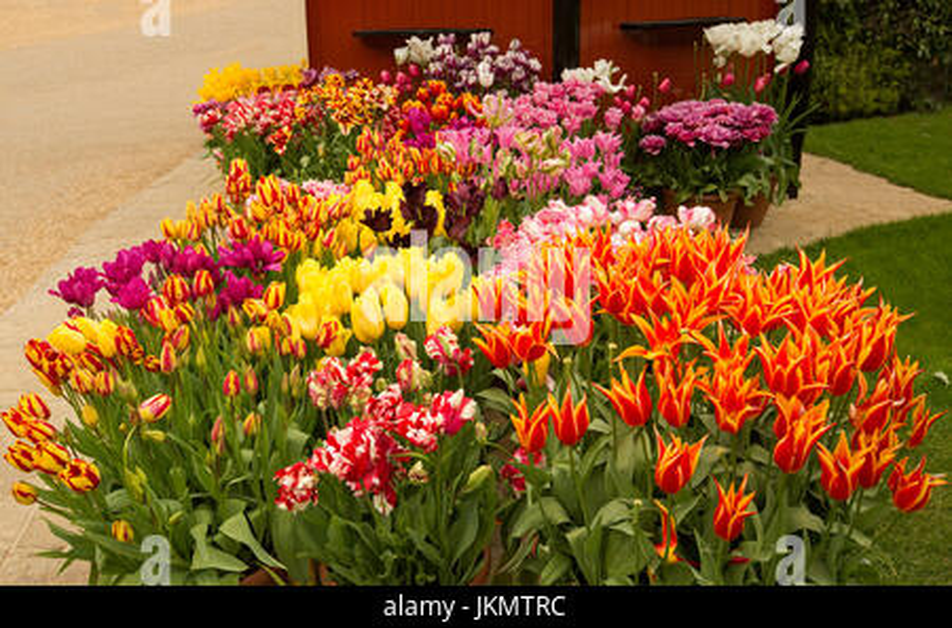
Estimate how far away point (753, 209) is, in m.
6.969
